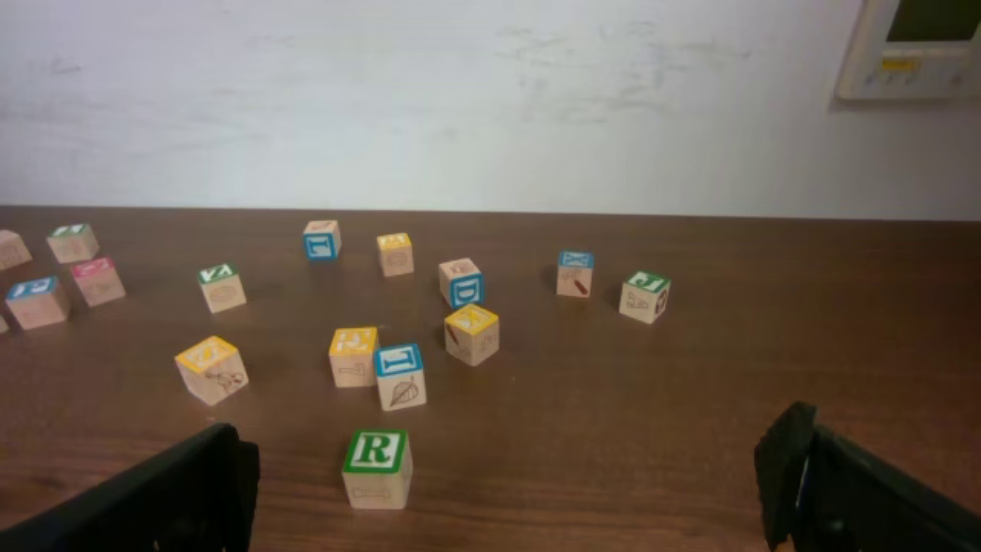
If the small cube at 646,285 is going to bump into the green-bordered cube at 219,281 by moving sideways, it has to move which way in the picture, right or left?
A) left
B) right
A) left

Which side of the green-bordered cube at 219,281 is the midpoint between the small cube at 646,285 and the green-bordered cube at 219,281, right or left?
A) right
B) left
A) right

